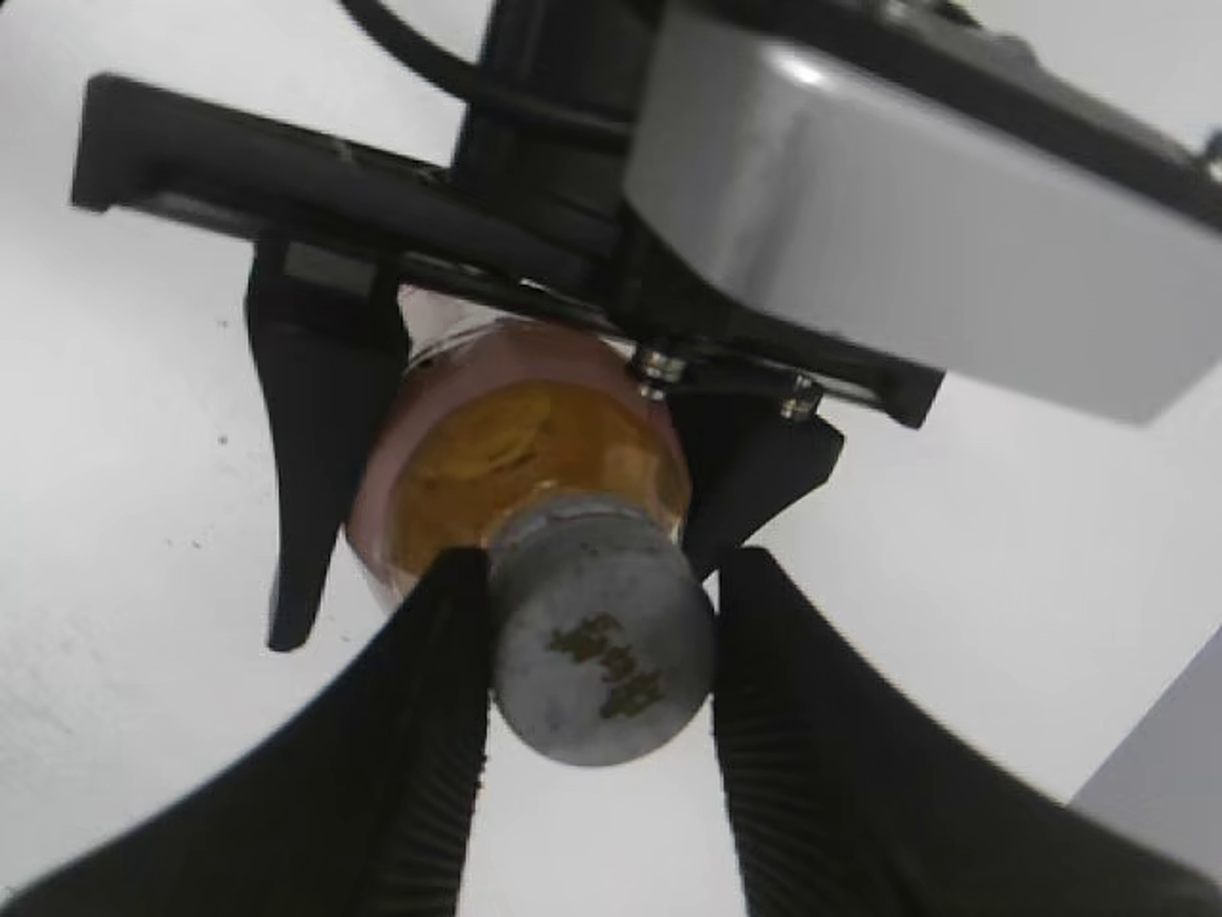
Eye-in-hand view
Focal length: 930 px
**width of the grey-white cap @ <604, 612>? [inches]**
It measures about 1 in.

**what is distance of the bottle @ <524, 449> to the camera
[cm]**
Close to 14 cm.

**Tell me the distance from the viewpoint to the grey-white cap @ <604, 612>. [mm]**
The grey-white cap @ <604, 612> sits about 108 mm away.

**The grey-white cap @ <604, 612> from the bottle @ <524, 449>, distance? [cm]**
approx 4 cm

